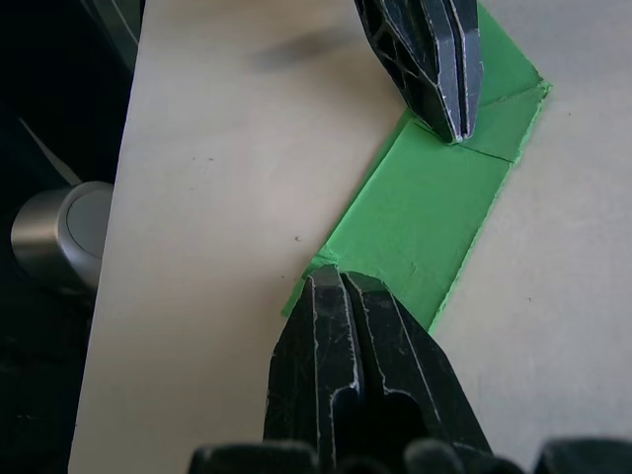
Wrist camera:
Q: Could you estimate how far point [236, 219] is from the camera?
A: 12.2 centimeters.
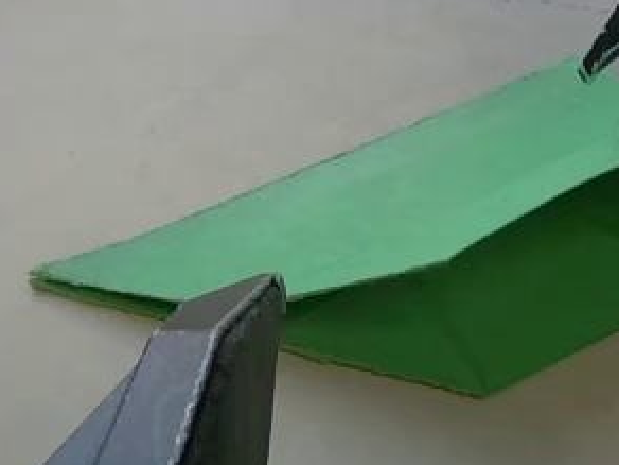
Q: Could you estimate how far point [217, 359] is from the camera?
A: 7.4 centimeters.
